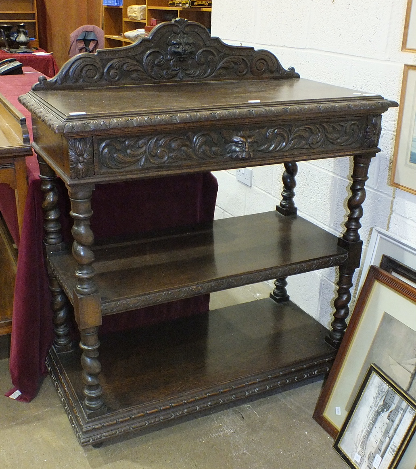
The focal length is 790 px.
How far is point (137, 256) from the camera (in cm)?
260.5
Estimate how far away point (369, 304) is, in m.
2.608
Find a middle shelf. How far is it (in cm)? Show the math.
Location: (201, 260)
Endpoints: (60, 281), (337, 239)
Apparent span = sqrt((337 - 60)^2 + (281 - 239)^2) = 280 px
Physical span: about 92.8 cm
Distance = focal length * physical span / apparent span = 790 * 92.8 / 280 = 261.8 cm
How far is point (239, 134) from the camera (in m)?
2.289
